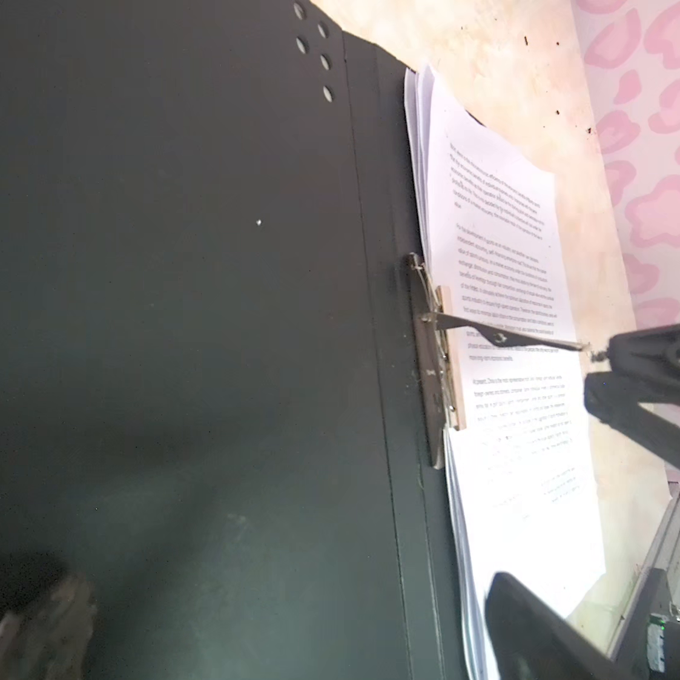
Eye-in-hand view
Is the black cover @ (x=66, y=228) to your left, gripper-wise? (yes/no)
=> Yes.
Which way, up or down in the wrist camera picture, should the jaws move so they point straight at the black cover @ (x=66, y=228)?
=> Looks like up.
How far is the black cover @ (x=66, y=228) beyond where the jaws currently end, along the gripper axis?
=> About 49 mm, forward only.
